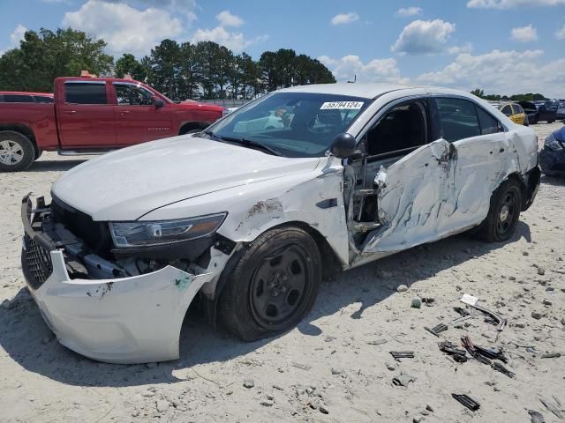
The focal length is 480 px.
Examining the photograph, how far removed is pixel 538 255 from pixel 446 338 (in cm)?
233

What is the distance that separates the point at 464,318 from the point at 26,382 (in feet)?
9.89

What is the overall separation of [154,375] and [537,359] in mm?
2460

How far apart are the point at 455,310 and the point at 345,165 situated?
1479mm

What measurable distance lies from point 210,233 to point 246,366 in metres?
0.86

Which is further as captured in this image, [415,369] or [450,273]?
[450,273]

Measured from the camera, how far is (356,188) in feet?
12.1

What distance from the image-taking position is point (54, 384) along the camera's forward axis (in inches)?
107

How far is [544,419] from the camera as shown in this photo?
257 centimetres

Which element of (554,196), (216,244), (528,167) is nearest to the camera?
(216,244)

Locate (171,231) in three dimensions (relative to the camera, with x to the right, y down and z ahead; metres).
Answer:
(-0.64, 0.11, 2.75)

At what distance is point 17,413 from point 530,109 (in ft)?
102

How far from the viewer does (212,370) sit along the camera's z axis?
114 inches

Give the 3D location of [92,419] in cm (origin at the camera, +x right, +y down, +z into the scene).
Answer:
(-97, 106, 243)

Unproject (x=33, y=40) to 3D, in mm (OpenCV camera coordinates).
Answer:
(-27427, -18786, 52594)

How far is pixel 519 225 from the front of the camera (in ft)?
19.9

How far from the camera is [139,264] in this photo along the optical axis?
278 cm

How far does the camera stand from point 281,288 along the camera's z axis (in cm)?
324

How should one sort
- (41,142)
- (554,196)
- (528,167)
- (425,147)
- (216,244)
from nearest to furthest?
(216,244) → (425,147) → (528,167) → (554,196) → (41,142)

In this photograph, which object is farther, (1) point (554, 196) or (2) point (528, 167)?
(1) point (554, 196)

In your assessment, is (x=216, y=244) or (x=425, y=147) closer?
(x=216, y=244)

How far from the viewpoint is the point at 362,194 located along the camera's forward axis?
144 inches

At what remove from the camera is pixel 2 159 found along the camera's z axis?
9.45m
